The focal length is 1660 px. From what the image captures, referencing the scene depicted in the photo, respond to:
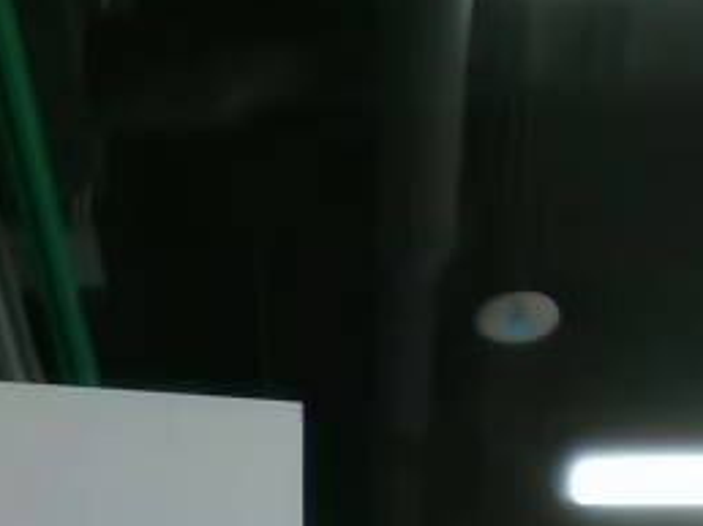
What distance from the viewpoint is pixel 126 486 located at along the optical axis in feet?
3.564

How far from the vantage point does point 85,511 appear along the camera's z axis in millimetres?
1067

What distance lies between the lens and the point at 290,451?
1.129 metres

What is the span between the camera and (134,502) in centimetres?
107.8

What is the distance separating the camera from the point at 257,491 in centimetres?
109.9
